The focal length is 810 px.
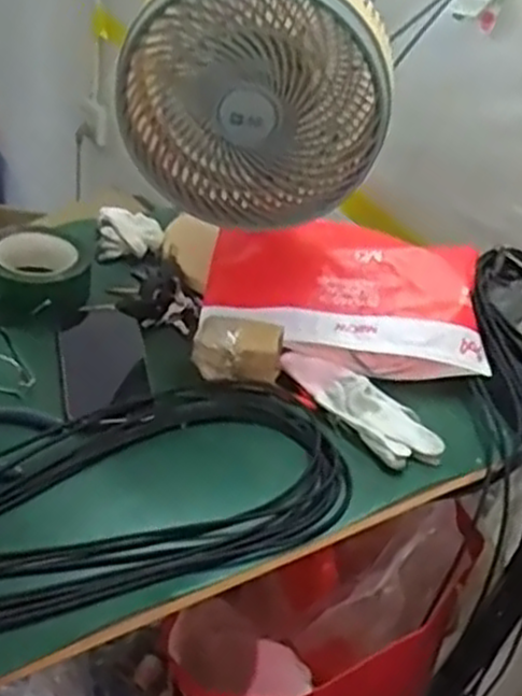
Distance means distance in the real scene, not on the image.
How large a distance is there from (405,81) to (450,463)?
0.584 meters

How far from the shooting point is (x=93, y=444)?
63.0 cm

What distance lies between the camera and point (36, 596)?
0.513 meters

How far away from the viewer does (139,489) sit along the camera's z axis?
1.997 ft

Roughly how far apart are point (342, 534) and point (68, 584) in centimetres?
21.5

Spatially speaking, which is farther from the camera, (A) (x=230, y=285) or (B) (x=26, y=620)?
(A) (x=230, y=285)

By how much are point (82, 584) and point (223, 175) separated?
42.7 centimetres

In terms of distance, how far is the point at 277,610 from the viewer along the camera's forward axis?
0.771 m

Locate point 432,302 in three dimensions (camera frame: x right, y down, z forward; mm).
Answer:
(156, -39, 770)

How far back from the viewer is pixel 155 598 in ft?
1.750

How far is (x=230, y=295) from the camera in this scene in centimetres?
79.6

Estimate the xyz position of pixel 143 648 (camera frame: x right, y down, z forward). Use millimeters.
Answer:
(-126, 324, 835)

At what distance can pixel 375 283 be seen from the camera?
0.785m

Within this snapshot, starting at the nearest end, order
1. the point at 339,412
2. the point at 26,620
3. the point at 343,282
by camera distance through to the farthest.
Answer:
the point at 26,620
the point at 339,412
the point at 343,282

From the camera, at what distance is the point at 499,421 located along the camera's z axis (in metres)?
0.734

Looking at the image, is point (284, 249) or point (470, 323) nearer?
point (470, 323)

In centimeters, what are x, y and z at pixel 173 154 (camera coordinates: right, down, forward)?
(-8.2, -17.7, 77.2)

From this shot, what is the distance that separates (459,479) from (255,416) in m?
0.177

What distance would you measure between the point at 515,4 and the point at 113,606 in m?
0.824

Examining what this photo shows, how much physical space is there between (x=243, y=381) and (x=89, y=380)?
230 mm

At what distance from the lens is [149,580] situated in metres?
0.538

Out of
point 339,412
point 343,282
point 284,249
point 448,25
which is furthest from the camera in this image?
point 448,25
